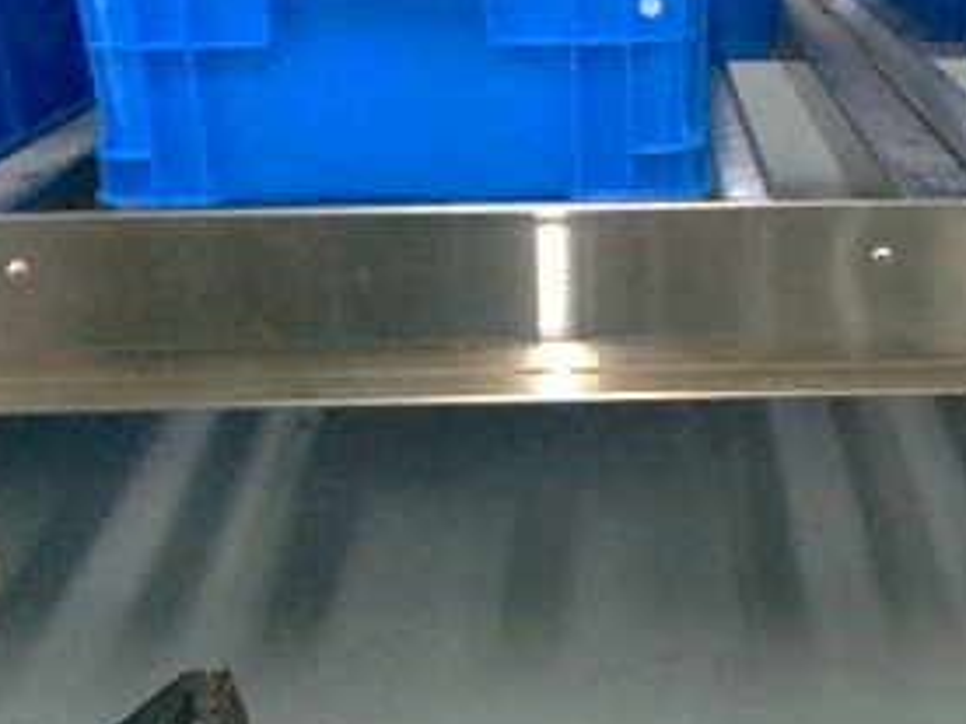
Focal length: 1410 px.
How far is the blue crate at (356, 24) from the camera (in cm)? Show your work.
True size ≈ 29.7 cm
Endpoints: (87, 29), (703, 18)
Size in the image = √((703 - 87)² + (29 - 18)²) = 616 px
Depth = focal length × true size / size in the image = 1410 × 29.7 / 616 = 68.0 cm
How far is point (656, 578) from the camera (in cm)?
102.3
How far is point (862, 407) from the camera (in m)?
1.22
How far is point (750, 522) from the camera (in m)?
1.08
